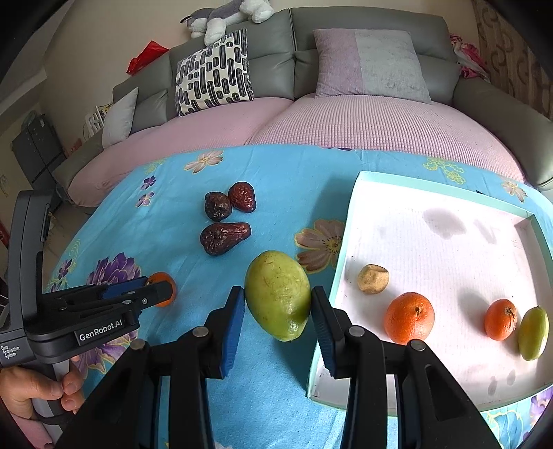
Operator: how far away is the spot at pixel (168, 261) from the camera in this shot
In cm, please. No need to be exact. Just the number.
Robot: 23
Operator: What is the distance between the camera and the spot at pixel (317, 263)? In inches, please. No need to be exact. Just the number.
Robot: 8
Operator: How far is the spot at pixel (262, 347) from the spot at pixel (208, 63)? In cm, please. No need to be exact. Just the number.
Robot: 100
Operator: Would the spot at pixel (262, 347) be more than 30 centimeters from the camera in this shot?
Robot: no
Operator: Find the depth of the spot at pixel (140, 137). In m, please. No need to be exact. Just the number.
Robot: 0.83
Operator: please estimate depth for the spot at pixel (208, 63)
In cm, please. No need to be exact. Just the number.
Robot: 64
